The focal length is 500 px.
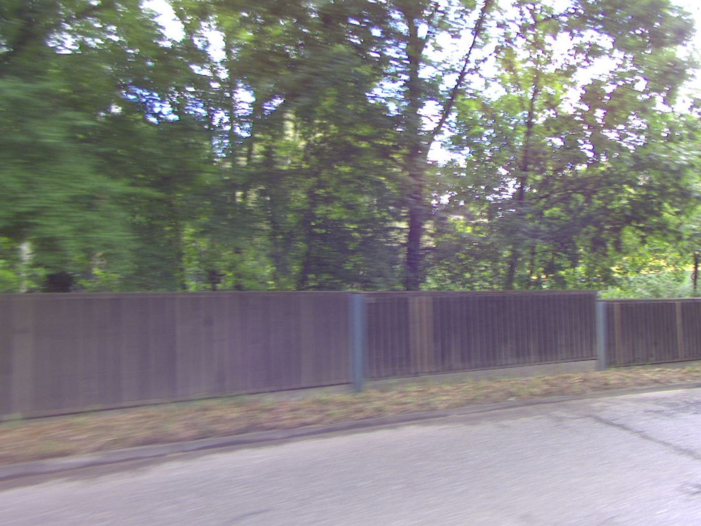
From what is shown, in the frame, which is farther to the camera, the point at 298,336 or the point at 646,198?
the point at 646,198

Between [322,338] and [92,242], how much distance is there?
8.10ft

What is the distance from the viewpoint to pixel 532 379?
644 cm

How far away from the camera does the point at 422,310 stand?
610 centimetres

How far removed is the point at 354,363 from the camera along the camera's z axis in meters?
5.64

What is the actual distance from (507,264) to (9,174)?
8.92 metres

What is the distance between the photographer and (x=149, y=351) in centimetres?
469

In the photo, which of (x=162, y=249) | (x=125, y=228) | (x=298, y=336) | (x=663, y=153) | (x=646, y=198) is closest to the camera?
(x=298, y=336)

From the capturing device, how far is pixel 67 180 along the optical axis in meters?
4.91

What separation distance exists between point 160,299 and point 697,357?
8.44 m

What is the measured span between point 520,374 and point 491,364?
0.45 m

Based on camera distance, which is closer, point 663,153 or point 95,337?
point 95,337

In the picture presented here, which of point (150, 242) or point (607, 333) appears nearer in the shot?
point (150, 242)

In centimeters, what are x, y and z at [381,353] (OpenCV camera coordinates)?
(38, 103, 589)

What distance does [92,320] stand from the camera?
4.50 m

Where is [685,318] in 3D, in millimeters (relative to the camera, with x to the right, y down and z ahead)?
(5518, 877, 8049)

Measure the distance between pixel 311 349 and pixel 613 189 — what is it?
8.01 m

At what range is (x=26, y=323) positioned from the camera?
4.25m

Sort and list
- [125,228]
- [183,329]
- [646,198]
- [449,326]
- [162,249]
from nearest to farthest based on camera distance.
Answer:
[183,329]
[125,228]
[449,326]
[162,249]
[646,198]

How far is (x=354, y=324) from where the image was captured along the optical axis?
5.72m

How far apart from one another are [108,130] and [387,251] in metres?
3.87

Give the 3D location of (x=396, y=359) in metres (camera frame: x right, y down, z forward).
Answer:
(0.54, 1.10, 5.88)

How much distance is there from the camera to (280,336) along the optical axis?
5.29 meters
